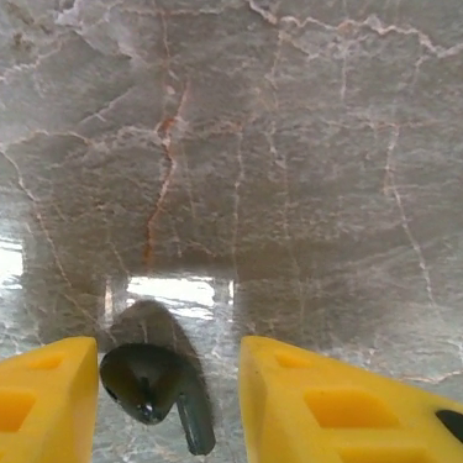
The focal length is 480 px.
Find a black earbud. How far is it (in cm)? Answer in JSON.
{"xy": [152, 382], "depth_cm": 9.4}
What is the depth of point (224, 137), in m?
0.083
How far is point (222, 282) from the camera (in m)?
0.093
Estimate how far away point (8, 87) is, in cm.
8.0
